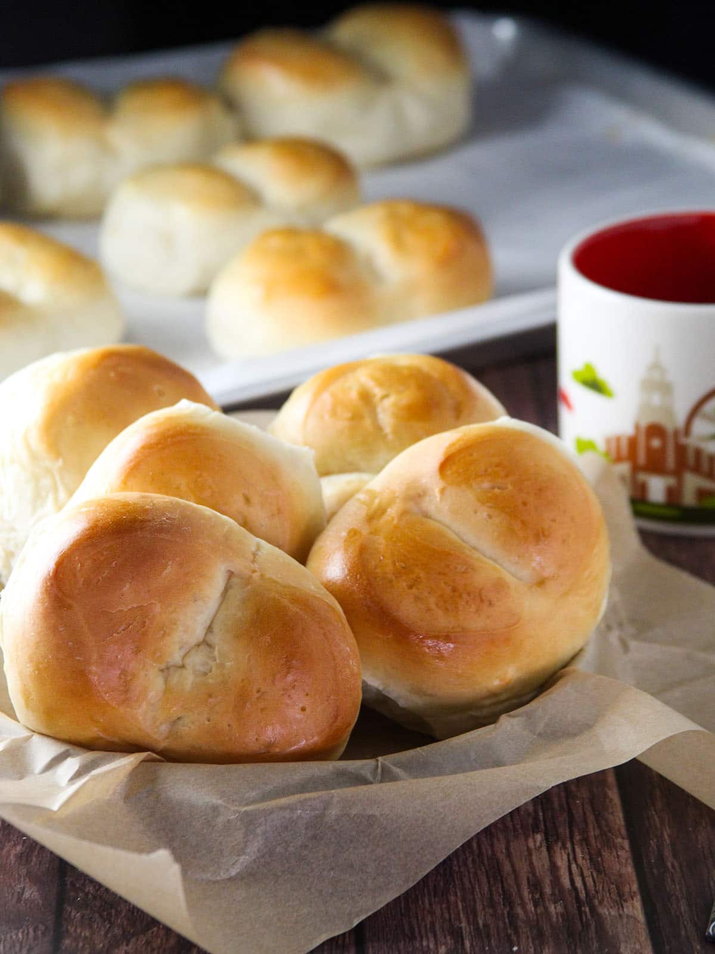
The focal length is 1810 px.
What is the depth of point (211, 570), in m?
0.46
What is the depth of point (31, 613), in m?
0.45
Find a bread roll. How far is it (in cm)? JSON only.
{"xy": [468, 572], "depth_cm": 47.5}
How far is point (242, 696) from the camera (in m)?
0.45
